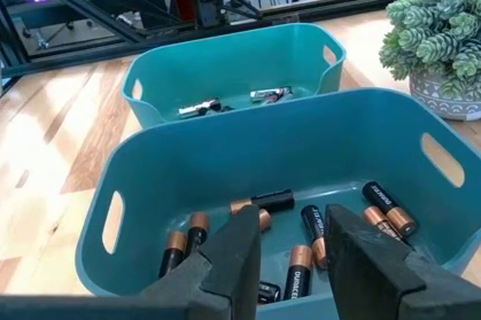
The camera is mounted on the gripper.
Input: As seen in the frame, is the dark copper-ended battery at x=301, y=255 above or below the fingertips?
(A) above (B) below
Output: B
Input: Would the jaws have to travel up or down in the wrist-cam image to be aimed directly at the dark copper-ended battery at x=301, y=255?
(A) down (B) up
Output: A
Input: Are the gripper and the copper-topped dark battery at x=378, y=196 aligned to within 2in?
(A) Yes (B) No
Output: B
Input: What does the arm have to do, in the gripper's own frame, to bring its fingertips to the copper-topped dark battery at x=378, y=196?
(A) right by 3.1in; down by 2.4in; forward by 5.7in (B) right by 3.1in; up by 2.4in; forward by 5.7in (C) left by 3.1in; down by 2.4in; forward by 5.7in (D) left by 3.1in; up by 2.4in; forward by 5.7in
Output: A
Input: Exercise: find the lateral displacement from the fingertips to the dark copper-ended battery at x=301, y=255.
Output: right by 0.8in
